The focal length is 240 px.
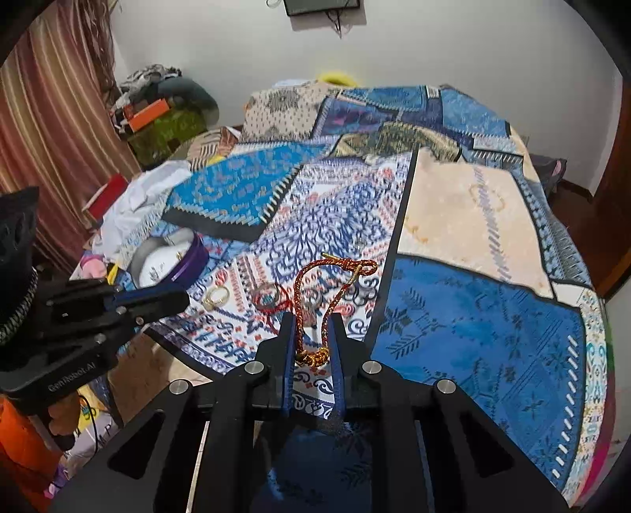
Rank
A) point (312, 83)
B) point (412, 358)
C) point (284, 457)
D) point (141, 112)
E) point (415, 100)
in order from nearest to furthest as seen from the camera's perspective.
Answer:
1. point (284, 457)
2. point (412, 358)
3. point (415, 100)
4. point (312, 83)
5. point (141, 112)

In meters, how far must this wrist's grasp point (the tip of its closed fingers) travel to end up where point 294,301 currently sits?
0.044

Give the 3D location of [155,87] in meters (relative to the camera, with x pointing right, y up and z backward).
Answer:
(-0.982, 1.123, -1.034)

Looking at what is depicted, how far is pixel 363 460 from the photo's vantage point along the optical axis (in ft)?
0.254

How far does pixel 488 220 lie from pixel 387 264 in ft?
0.489

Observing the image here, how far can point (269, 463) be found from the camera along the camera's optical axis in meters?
0.082

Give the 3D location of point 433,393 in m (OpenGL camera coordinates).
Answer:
(0.040, -0.043, -0.062)

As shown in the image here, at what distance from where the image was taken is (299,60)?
107.8 cm

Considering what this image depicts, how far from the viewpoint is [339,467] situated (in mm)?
77

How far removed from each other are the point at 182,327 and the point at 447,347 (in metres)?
0.181

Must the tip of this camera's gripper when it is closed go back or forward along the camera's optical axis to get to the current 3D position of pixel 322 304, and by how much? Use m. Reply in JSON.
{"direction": "forward", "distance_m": 0.036}

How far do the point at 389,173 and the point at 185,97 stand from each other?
5.432 ft

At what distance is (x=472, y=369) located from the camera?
0.104 metres

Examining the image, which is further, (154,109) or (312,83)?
(154,109)

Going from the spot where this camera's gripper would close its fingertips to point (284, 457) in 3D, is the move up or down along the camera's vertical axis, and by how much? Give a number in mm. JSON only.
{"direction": "down", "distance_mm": 52}

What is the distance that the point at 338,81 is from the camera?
1.133 metres

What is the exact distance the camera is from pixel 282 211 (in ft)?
0.989

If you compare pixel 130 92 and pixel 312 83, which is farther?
pixel 130 92

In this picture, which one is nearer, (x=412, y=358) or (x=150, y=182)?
(x=412, y=358)

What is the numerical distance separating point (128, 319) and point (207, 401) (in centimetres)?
8.6

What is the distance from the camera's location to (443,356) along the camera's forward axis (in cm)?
11.2

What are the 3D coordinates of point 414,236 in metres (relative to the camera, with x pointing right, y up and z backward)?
(0.094, 0.022, -0.200)

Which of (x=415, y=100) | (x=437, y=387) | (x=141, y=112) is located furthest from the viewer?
(x=141, y=112)

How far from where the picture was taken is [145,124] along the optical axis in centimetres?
110.1

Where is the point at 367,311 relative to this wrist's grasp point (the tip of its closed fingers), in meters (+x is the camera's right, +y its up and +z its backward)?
(0.038, 0.004, -0.024)

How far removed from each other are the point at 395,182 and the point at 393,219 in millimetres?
53

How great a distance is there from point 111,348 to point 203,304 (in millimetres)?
99
